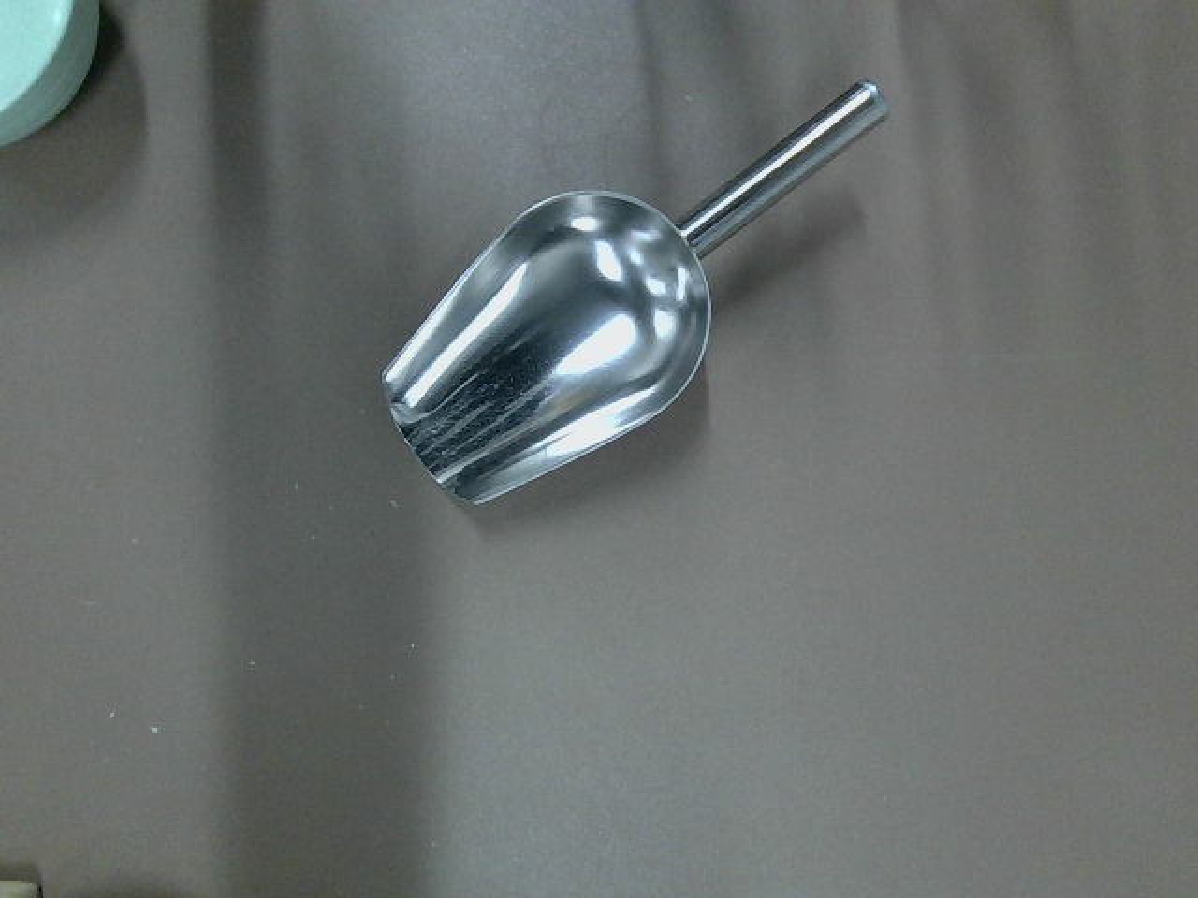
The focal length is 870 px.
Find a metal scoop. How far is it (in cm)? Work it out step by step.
Position in the image: (571, 332)
Opposite edges: (567, 194), (706, 333)
Span in pixels = sqrt((706 - 567)^2 + (333 - 194)^2) = 197 px
True span: about 7.8 cm
Distance = focal length * true span / span in pixels = 870 * 7.8 / 197 = 34.4 cm
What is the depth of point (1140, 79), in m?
0.388
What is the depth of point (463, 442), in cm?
36.7
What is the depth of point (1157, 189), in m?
0.386
